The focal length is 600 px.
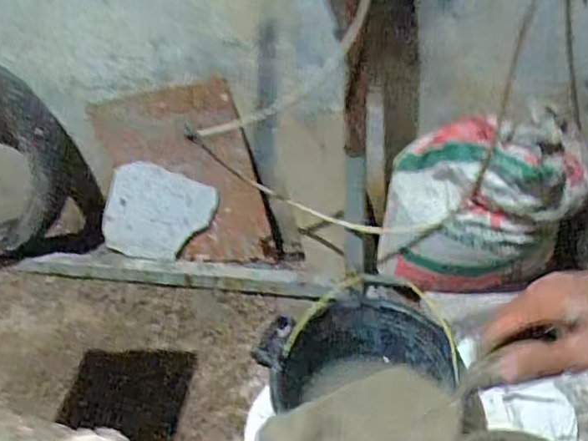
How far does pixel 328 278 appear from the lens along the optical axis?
53.45 inches

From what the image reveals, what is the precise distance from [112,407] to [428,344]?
59.3 centimetres

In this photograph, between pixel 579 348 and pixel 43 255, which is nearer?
pixel 579 348

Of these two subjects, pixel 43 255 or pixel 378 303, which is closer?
pixel 378 303

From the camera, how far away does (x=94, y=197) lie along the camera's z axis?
56.53 inches

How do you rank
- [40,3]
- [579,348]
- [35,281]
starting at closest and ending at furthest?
[579,348] < [40,3] < [35,281]

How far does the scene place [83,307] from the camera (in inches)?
53.33

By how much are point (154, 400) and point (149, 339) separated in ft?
0.582

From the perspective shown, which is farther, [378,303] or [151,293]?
[151,293]

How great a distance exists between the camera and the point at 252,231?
145.3 centimetres

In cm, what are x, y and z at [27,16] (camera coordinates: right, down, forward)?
(-57.9, -44.3, 128.4)

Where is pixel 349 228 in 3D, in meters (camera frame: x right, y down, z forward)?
(0.111, 0.016, 1.193)

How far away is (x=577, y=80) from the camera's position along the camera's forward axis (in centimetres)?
111.7

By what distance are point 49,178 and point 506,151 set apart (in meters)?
1.026

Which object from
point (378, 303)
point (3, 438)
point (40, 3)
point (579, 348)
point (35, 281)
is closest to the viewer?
point (579, 348)

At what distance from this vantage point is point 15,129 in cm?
133.9

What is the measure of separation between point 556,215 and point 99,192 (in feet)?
3.309

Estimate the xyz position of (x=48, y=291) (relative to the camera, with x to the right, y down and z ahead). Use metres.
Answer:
(-0.580, 0.169, 1.400)

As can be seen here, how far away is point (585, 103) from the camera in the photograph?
1101 mm

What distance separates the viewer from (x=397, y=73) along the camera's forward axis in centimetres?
96.9

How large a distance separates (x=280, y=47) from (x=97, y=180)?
1.920ft

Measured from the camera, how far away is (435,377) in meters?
1.015

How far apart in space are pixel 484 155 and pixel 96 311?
35.56 inches
